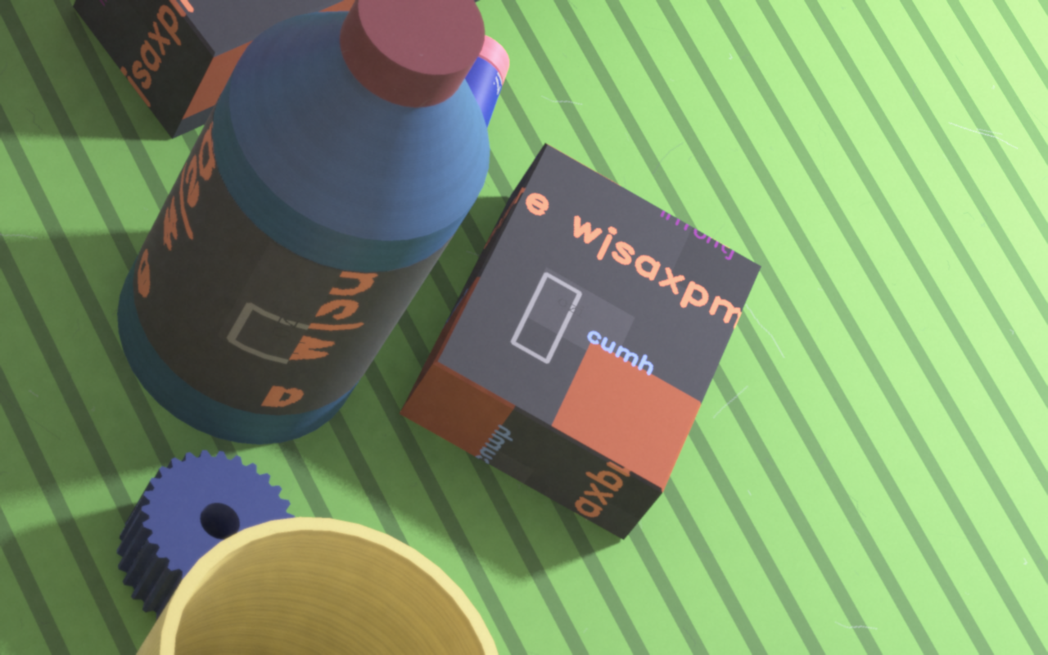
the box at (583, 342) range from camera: 89 centimeters
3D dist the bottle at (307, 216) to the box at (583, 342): 12 centimeters
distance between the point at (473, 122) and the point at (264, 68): 5 centimeters
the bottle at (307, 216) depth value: 79 centimeters
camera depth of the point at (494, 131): 95 centimeters
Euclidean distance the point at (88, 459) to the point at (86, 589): 4 centimeters
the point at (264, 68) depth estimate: 80 centimeters
